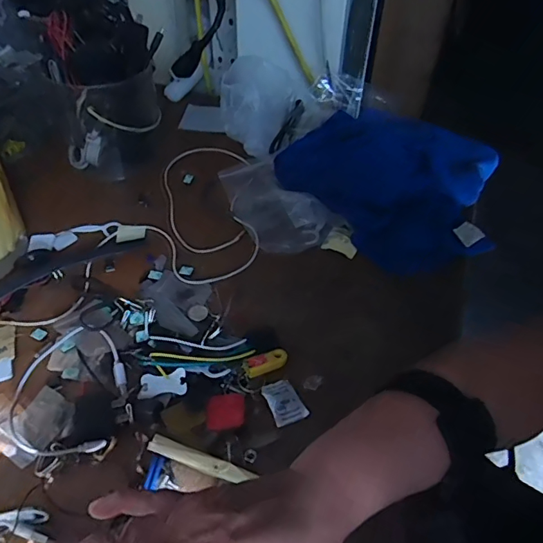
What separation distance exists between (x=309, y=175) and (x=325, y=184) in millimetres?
24

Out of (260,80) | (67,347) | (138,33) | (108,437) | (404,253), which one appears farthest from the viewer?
(260,80)

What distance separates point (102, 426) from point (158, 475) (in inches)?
2.30

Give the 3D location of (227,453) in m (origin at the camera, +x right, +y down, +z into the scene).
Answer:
(-0.034, 0.140, 0.374)

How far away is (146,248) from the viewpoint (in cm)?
52.2

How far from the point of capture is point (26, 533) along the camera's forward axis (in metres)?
0.329

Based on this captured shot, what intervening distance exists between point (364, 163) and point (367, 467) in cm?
37.1

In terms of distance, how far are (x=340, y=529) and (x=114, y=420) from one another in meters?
0.206

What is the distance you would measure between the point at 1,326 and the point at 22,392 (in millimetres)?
77

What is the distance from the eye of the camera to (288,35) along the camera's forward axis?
658 millimetres

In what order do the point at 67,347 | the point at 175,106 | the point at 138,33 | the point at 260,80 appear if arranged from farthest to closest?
1. the point at 175,106
2. the point at 260,80
3. the point at 138,33
4. the point at 67,347

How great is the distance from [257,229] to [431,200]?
0.192 meters

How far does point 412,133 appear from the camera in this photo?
59.8 centimetres

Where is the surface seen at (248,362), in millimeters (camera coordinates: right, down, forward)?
(-20, 79, 422)

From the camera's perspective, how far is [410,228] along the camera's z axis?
1.676 feet

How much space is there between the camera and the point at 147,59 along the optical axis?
1.864ft

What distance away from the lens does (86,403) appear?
38.1 cm

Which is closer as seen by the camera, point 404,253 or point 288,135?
point 404,253

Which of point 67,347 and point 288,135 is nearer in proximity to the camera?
point 67,347

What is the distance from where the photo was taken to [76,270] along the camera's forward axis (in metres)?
0.502

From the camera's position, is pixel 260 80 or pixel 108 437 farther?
pixel 260 80

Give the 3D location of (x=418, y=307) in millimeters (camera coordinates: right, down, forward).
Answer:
(146, 36, 485)

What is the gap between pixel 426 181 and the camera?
0.542 m
